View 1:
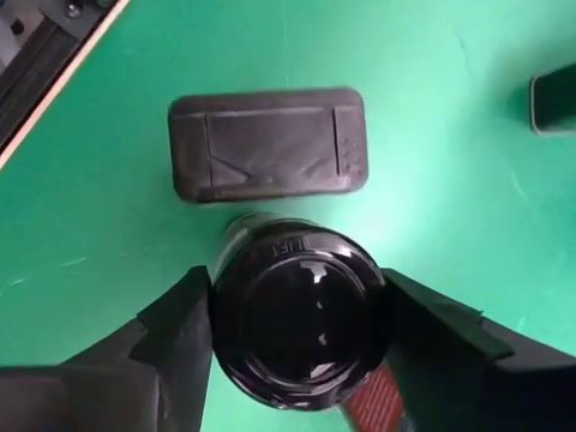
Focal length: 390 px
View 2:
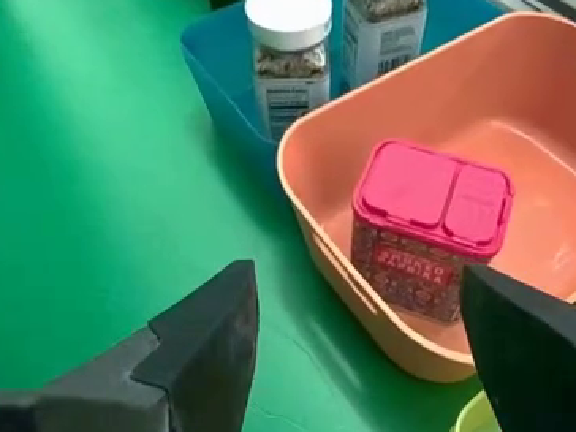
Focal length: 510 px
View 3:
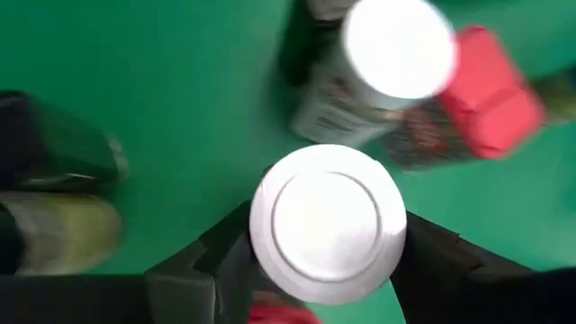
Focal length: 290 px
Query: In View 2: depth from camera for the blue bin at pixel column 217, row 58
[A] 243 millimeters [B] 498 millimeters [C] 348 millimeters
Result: C
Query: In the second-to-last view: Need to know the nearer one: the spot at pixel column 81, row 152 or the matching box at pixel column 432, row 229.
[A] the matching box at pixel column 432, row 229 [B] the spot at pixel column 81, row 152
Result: A
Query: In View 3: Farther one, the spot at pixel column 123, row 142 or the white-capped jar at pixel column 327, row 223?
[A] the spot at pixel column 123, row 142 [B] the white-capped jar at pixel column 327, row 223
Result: A
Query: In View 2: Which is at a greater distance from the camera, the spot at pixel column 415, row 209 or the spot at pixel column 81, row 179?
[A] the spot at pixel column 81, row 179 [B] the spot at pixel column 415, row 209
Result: A
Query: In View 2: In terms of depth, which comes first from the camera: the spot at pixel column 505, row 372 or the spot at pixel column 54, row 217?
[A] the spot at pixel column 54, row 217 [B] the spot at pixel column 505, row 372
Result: B
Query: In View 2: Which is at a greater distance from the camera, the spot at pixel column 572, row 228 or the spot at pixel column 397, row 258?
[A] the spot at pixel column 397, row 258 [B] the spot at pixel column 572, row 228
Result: B
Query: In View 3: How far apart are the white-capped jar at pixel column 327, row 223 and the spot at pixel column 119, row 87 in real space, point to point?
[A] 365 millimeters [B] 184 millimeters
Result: B
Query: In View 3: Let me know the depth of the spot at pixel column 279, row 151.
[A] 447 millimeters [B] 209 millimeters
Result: B
